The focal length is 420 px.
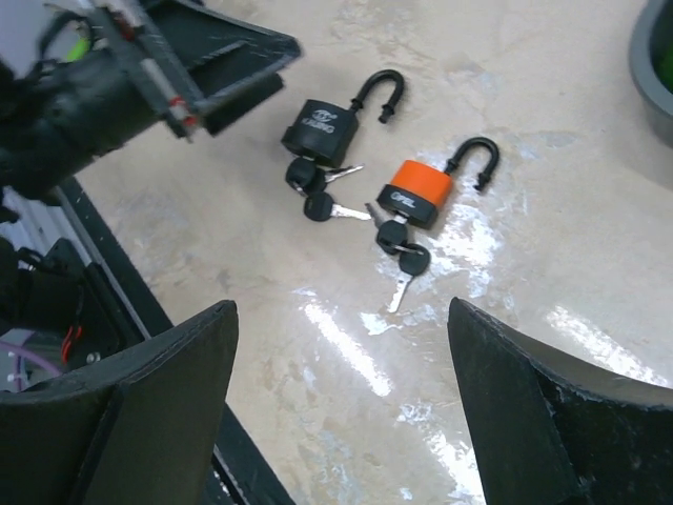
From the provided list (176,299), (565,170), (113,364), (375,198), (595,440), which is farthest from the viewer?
(176,299)

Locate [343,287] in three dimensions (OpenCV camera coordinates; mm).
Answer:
(-1, 23, 336)

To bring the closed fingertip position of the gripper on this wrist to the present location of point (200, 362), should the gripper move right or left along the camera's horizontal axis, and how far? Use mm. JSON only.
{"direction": "left", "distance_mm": 37}

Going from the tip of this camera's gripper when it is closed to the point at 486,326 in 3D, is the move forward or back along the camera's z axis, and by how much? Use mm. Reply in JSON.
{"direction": "back", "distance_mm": 39}

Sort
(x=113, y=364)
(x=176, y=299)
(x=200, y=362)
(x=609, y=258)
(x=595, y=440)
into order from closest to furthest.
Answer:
(x=595, y=440) < (x=113, y=364) < (x=200, y=362) < (x=609, y=258) < (x=176, y=299)

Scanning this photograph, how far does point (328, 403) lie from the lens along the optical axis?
31.5 centimetres

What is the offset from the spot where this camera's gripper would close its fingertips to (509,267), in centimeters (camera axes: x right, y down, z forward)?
(11.5, -1.2, 13.5)

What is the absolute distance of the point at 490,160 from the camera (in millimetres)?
304

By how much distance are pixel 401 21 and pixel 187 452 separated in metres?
0.400

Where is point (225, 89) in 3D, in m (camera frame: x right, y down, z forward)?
(-0.074, -0.105, 0.255)

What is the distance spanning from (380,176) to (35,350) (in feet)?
1.428

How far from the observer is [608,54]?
29.2 centimetres

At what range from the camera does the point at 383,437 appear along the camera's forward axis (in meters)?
0.291

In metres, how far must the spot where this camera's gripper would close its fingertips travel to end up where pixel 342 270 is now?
0.191

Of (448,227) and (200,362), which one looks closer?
(200,362)

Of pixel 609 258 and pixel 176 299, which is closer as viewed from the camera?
pixel 609 258

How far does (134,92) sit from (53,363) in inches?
13.82

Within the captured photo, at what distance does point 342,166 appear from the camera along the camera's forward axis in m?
0.368

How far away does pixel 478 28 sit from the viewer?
0.344 meters

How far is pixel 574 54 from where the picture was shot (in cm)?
30.3

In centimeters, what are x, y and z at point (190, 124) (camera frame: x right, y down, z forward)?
(-9.8, -8.6, 26.3)

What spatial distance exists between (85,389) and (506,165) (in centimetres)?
30.0

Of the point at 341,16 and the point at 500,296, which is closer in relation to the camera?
the point at 500,296

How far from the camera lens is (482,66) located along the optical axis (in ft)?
1.094

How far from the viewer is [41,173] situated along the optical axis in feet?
0.871

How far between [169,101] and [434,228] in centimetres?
20.0

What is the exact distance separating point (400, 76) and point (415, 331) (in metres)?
0.217
